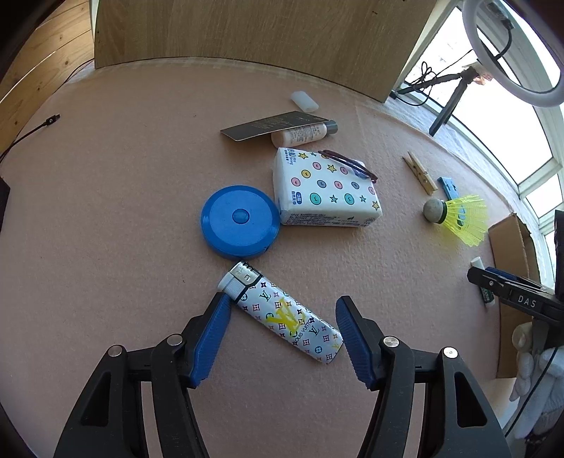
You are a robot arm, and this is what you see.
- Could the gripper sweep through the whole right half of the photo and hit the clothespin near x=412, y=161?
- yes
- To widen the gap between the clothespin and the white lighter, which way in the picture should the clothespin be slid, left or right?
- right
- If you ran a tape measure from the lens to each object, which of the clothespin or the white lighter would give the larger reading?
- the clothespin
